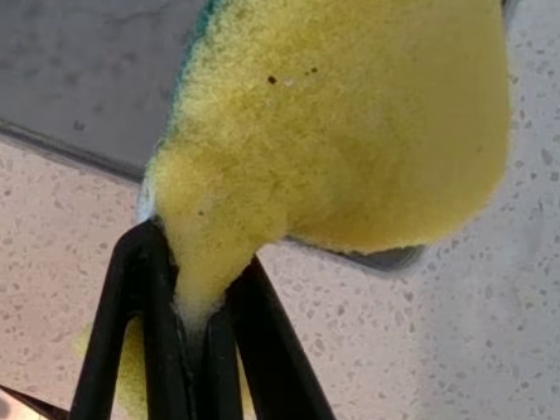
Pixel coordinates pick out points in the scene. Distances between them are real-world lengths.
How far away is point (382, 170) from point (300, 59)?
2.2cm

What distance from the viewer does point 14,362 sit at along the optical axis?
334 mm

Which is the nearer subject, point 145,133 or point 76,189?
point 76,189

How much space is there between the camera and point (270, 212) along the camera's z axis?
0.388ft

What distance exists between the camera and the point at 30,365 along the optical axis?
1.098 feet

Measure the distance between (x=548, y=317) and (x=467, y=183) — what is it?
0.796 feet

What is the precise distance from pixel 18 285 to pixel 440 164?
0.810 feet

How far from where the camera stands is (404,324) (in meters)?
0.356

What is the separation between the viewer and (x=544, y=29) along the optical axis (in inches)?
14.43

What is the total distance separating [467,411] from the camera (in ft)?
1.172

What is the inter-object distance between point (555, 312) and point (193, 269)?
0.280 m

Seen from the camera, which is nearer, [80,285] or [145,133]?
[80,285]

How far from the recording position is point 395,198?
131 mm

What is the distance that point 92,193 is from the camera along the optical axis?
0.343 meters

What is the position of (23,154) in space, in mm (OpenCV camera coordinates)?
(-111, -25, 340)

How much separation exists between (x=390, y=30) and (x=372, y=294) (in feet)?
0.787

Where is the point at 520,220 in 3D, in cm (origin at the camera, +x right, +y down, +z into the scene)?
(9.6, 0.5, 36.3)

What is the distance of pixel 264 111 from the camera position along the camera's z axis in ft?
0.380

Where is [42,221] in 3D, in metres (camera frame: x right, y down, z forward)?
(-0.102, 0.004, 0.340)

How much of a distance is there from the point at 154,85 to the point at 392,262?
275mm
